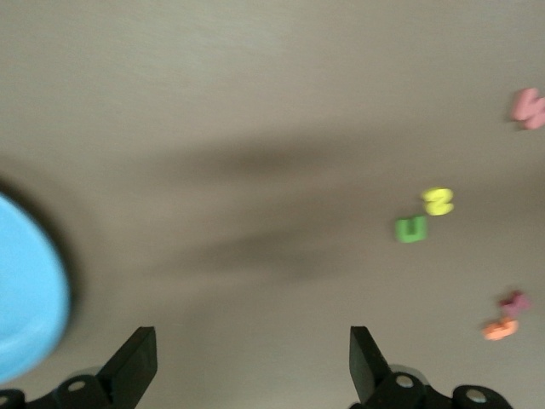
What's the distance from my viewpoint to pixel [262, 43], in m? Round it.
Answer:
0.24m
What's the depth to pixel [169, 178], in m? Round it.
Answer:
0.26m
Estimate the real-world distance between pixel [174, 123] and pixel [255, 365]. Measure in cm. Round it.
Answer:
25cm
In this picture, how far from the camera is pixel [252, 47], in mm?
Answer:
239mm
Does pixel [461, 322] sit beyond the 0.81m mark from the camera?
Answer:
No
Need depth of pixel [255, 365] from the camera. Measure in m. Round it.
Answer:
0.33m
